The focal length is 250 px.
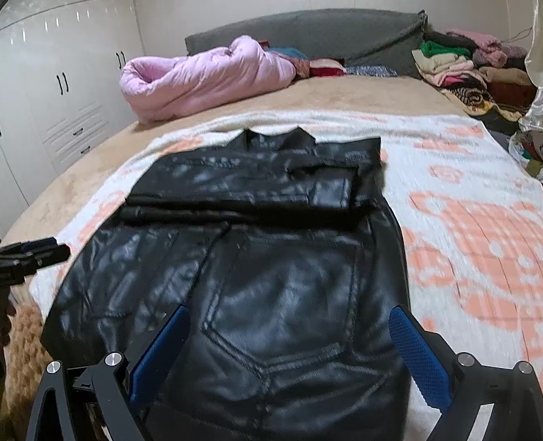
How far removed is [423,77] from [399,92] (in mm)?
816

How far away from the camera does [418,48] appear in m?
1.320

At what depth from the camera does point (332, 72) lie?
148.1 centimetres

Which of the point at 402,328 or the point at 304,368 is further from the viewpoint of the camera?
the point at 304,368

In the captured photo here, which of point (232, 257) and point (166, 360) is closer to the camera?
point (166, 360)

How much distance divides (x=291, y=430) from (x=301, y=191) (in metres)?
0.245

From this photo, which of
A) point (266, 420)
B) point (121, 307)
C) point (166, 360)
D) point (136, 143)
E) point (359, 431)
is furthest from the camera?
point (136, 143)

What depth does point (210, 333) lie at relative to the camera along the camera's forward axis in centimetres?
19.5

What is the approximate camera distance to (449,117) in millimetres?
543

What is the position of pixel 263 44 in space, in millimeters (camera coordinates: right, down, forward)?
(-97, -1502, 1702)

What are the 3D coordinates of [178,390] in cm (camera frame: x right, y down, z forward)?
(-8.1, 13.9, 15.9)

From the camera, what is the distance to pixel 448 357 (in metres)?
0.059

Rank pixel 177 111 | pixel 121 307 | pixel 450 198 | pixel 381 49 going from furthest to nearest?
pixel 381 49 > pixel 177 111 > pixel 450 198 > pixel 121 307

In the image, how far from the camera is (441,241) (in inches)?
9.04

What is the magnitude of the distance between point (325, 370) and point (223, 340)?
8.8 cm

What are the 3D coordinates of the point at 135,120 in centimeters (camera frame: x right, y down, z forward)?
(-156.1, -116.1, 234.7)

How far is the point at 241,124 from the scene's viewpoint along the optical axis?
2.127 ft

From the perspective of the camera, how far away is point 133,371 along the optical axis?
6.1 centimetres

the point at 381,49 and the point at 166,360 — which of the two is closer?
the point at 166,360

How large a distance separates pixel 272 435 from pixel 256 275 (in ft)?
0.485

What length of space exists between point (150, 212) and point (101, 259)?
0.107 m

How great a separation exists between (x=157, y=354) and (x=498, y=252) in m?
0.332

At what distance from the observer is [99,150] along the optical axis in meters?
1.075
